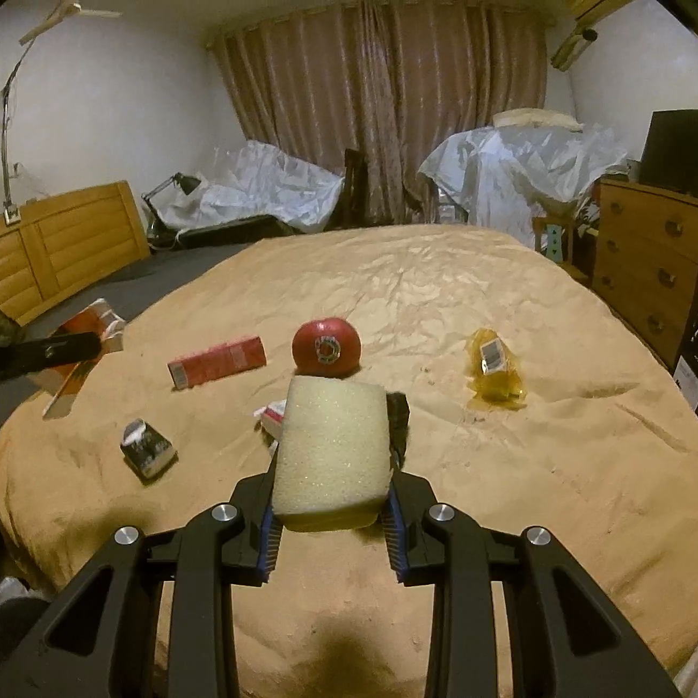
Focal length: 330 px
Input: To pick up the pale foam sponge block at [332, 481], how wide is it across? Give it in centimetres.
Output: I'd say 3.3 cm.
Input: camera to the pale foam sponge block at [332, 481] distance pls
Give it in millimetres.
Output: It's about 87 mm away.
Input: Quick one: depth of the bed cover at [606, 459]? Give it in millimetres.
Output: It's roughly 206 mm from the lens.
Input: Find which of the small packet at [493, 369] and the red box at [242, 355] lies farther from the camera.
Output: The red box is deeper.
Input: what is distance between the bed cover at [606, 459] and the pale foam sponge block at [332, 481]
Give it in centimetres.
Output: It comes to 27.3 cm.
